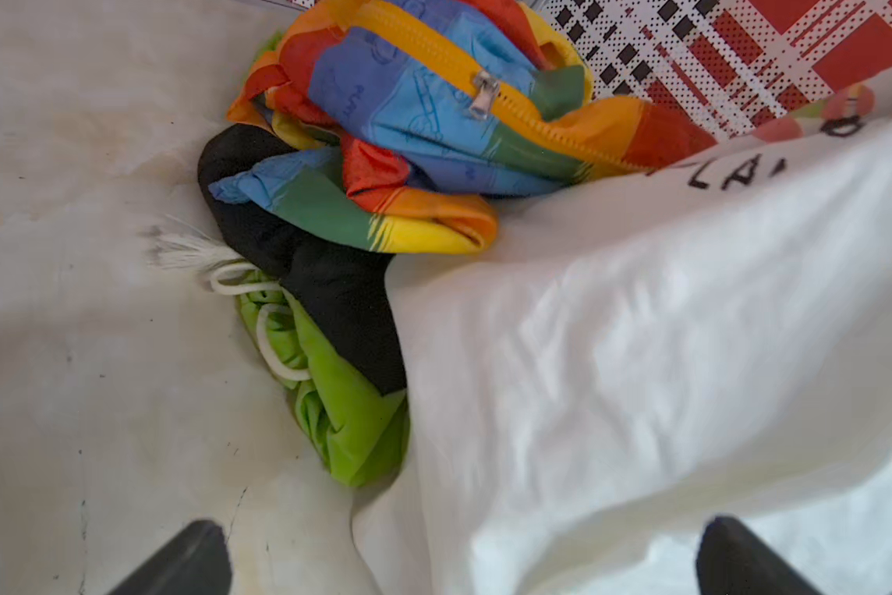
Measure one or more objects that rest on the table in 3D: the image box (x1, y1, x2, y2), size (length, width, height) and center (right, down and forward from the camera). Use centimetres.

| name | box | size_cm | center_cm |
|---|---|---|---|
| green drawstring bag | [235, 285, 409, 487] | [13.2, 4.8, 3.8] | [-7.6, 4.5, 31.1] |

